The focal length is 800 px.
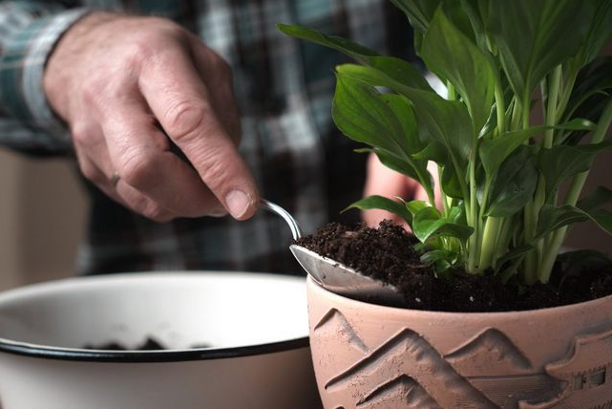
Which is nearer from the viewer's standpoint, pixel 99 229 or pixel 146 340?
pixel 146 340

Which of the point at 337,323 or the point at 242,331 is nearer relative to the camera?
the point at 337,323

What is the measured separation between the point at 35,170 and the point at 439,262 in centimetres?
142

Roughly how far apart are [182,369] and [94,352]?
5cm

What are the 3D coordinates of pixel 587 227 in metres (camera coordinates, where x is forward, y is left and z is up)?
(0.51, -0.18, -0.01)

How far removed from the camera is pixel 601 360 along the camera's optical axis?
36 centimetres

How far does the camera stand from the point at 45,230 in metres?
1.69

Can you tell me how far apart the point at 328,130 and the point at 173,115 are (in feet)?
1.37

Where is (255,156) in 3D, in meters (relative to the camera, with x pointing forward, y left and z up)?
(0.90, 0.06, 0.05)

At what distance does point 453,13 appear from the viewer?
1.18 feet

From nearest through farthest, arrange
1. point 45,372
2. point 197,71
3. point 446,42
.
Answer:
point 446,42, point 45,372, point 197,71

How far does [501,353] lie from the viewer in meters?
0.34

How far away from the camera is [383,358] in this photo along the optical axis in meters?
0.36

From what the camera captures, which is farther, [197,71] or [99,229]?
[99,229]

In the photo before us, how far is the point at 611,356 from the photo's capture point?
1.20 feet

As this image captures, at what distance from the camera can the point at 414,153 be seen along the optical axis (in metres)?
0.40

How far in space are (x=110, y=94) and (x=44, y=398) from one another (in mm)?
205

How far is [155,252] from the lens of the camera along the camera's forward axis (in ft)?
3.14

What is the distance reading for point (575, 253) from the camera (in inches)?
16.9

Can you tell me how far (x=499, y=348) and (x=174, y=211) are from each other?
0.88ft

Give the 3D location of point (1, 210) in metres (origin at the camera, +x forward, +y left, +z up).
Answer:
(1.68, 0.64, -0.01)

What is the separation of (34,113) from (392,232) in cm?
49

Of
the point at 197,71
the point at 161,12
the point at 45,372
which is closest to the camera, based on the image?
the point at 45,372
